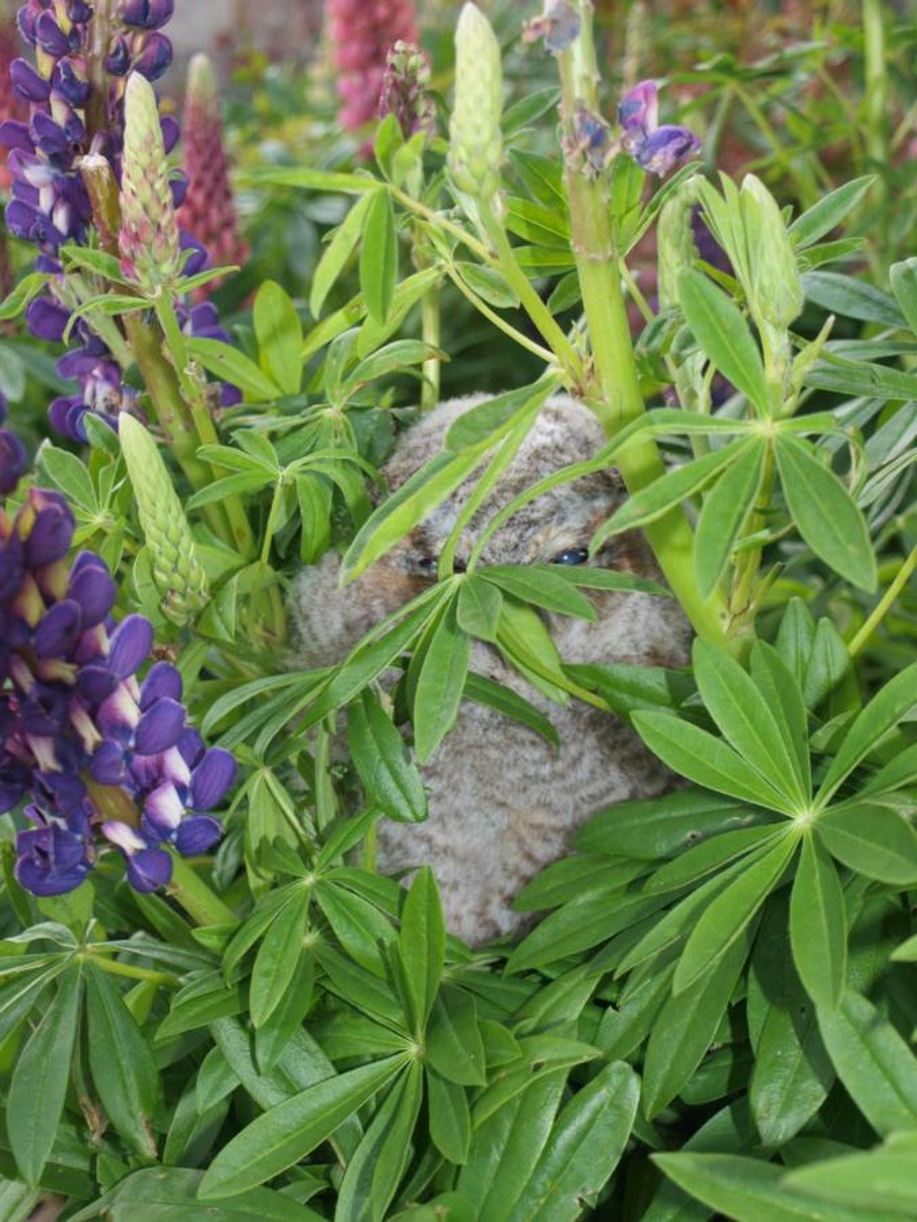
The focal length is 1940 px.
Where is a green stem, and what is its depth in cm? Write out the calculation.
Pixel: (618, 331)
Edges: (580, 0), (705, 636)
Size in pixels = √((705 - 580)² + (636 - 0)²) = 648 px
True size ≈ 21.6 cm
Depth = focal length × true size / size in pixels = 1940 × 21.6 / 648 = 64.7 cm
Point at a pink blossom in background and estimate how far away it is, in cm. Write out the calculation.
Pixel: (208, 174)
Edges: (194, 57), (216, 285)
Size in pixels = √((216 - 194)² + (285 - 57)²) = 229 px
True size ≈ 13.0 cm
Depth = focal length × true size / size in pixels = 1940 × 13.0 / 229 = 110.1 cm
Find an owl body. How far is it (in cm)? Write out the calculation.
Pixel: (491, 750)
Edges: (503, 933), (552, 399)
Size in pixels = √((552 - 503)² + (933 - 399)²) = 536 px
True size ≈ 22.9 cm
Depth = focal length × true size / size in pixels = 1940 × 22.9 / 536 = 82.9 cm
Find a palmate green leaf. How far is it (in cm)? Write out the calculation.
Pixel: (42, 1080)
Edges: (23, 1177), (75, 963)
Size in pixels = √((75 - 23)² + (1177 - 963)²) = 220 px
True size ≈ 7.6 cm
Depth = focal length × true size / size in pixels = 1940 × 7.6 / 220 = 67.0 cm
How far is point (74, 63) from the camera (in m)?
0.74
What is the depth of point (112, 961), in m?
0.70
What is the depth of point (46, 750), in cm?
60.6
